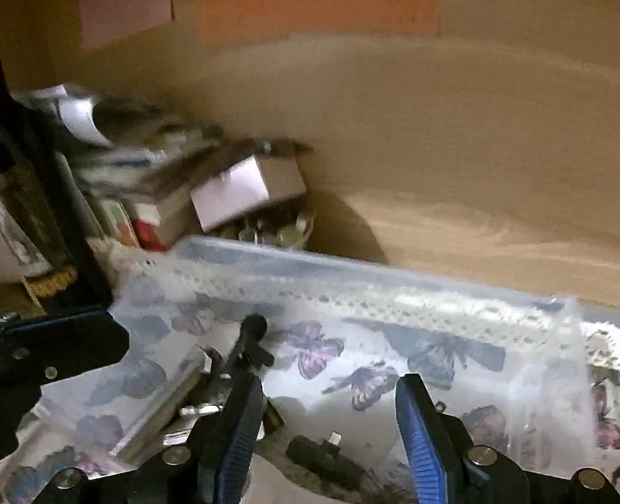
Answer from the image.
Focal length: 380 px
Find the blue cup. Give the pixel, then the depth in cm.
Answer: I can't find the blue cup in this picture.
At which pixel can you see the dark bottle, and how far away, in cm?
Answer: [14, 176], 22.2 cm
